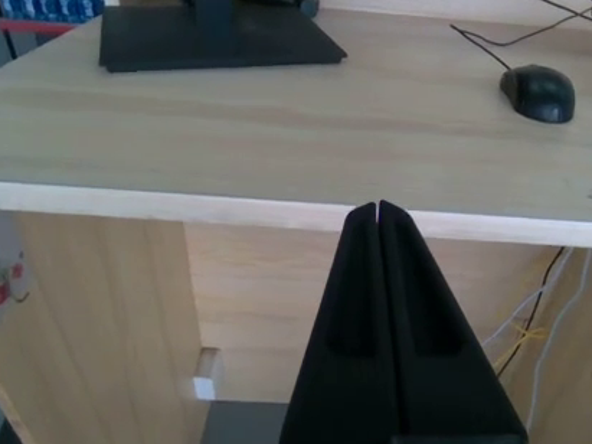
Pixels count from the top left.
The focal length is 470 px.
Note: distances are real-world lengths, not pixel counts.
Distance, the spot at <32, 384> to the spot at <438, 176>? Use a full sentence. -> Measured in 3D, the distance from the spot at <32, 384> to the spot at <438, 176> is 44.5 centimeters.
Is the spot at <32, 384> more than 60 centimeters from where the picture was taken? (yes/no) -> No.
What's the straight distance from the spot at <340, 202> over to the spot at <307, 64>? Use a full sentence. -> Taking depth into account, the spot at <340, 202> and the spot at <307, 64> are 25.0 centimeters apart.
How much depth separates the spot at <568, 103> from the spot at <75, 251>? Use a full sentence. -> The camera's distance to the spot at <75, 251> is greater than its distance to the spot at <568, 103> by 16.4 centimeters.
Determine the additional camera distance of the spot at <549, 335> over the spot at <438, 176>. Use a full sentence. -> In this image, the spot at <549, 335> is behind the spot at <438, 176> by roughly 63.0 centimeters.
